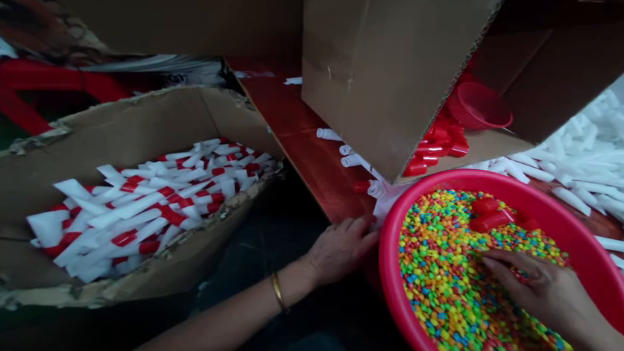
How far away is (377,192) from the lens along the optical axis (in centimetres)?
36.8

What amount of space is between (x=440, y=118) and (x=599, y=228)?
1.668ft

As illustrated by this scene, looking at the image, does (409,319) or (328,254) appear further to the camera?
(328,254)

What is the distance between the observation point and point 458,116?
1.361ft

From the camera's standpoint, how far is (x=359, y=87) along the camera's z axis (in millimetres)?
284

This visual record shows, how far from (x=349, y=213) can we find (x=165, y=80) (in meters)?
1.348

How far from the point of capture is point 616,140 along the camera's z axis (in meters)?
0.483

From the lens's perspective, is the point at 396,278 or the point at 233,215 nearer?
the point at 396,278

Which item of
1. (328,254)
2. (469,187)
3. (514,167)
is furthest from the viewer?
(514,167)

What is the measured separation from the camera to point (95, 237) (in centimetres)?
56.1

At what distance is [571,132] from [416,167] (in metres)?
0.629

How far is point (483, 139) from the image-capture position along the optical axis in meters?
0.391

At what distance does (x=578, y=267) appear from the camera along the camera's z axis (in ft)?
0.957

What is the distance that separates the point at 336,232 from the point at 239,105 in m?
0.567

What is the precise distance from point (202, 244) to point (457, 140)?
0.520m

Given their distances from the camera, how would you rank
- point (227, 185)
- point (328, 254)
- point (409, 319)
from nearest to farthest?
point (409, 319) < point (328, 254) < point (227, 185)

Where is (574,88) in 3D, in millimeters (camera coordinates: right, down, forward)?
(443, -194, 307)

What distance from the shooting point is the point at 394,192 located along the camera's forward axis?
358 mm

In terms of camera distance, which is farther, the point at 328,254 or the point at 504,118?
the point at 504,118

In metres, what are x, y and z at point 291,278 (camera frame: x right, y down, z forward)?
(-0.021, 0.163, 0.306)

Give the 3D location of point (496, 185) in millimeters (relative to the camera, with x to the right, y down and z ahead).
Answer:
(297, 22, 335)

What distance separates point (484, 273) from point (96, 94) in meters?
1.194

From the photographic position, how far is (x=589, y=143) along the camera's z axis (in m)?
0.494
